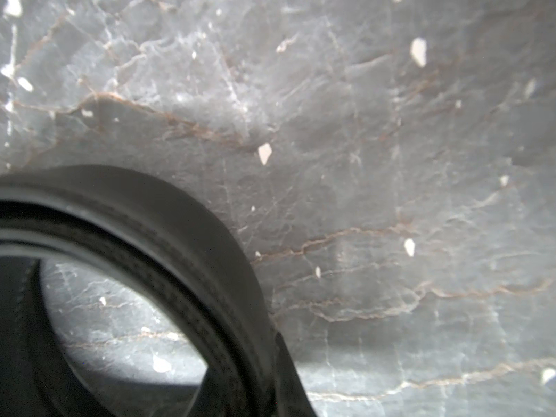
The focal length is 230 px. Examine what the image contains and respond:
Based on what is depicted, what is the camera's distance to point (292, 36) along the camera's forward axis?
2.66 inches

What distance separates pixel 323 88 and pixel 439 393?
0.12m

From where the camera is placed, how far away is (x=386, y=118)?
7.5 centimetres

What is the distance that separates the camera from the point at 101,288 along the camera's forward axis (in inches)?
3.44

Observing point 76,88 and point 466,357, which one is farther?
point 466,357

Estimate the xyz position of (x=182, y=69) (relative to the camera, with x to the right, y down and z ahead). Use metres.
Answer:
(-0.029, -0.039, 0.068)

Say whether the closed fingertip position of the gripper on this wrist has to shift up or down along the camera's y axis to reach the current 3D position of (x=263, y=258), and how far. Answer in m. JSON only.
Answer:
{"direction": "up", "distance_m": 0.034}

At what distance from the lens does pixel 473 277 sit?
91mm

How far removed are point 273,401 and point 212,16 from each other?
0.10 m

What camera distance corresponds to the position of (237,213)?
0.08 meters

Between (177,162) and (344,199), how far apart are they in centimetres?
5.8

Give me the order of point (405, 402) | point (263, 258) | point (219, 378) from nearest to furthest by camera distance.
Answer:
1. point (219, 378)
2. point (263, 258)
3. point (405, 402)

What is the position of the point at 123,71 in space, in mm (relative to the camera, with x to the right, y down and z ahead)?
(-48, -39, 68)

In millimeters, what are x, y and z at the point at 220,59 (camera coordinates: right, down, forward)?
(-17, -41, 68)

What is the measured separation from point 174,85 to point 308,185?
2.02 inches

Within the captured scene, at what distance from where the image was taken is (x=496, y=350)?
10.0cm

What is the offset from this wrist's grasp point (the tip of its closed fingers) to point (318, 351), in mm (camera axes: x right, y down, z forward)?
(25, 4, 3)

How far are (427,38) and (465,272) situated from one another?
0.07 m

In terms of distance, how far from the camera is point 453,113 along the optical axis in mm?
75

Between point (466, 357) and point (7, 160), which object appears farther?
point (466, 357)

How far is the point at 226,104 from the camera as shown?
72 mm

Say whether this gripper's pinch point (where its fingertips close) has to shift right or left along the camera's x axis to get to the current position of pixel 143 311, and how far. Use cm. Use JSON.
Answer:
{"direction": "left", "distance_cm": 4.6}

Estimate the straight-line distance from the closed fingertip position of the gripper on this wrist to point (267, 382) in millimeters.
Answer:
31

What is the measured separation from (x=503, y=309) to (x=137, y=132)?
14.3cm

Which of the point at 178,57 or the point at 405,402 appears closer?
the point at 178,57

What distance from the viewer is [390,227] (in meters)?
0.08

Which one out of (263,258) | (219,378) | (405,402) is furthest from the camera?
(405,402)
